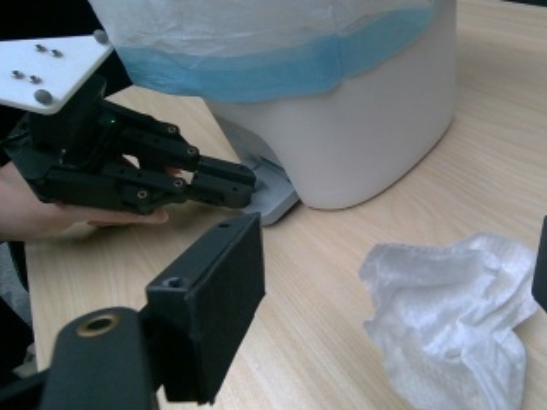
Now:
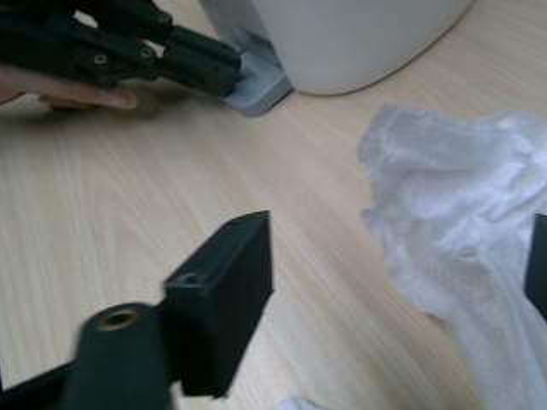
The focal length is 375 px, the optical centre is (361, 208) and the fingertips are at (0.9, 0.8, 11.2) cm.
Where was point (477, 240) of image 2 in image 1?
[459, 344]
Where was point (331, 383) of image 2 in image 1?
out of view
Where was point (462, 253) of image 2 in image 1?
[448, 355]
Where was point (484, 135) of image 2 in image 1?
[459, 256]
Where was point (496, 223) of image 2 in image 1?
[476, 326]
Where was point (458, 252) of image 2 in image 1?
[444, 355]
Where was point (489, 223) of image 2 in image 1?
[469, 327]
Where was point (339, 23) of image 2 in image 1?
[341, 156]
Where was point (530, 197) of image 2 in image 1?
[503, 302]
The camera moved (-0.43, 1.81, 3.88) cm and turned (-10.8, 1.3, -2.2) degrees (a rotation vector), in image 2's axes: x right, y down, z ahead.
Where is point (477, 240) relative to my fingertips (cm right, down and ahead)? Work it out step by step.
In image 1: (459, 344)
Lens distortion: small
Without the rotation = (459, 344) rotated by (10.8, -1.3, 2.2) degrees = (442, 271)
Shift in x = 442 - 477 = -35 px
Pixels from centre = 442 - 361 = 81 px
Depth = (focal length × move right - pixels from centre × move ahead) / shift = (375 × (-0.43) - 81 × 3.88) / (-35) = (-161.25 - 314.28) / (-35) = -475.53 / (-35) = 13.6 cm
Right of the camera = (x - centre x) × depth / focal length = (477 - 361) × 13.6 / 375 = 4.2 cm
Down from the camera = (y - centre y) × depth / focal length = (240 - 208) × 13.6 / 375 = 1.2 cm
Offset = (right, down, depth) - fingertips = (4.2, 1.2, 13.6) - (0.9, 0.8, 11.2) = (3.3, 0.4, 2.4) cm
Between the fingers? no
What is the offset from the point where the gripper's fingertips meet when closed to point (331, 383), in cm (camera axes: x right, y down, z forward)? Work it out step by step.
In image 1: out of view, so can't triangulate
Depth by eye ≈ 14.5 cm
Right of the camera = (x - centre x) × depth / focal length = (331 - 361) × 14.5 / 375 = -1.2 cm
Down from the camera = (y - centre y) × depth / focal length = (383 - 208) × 14.5 / 375 = 6.8 cm
Offset = (right, down, depth) - fingertips = (-1.2, 6.8, 14.5) - (0.9, 0.8, 11.2) = (-2.1, 6.0, 3.3) cm
Between the fingers? no
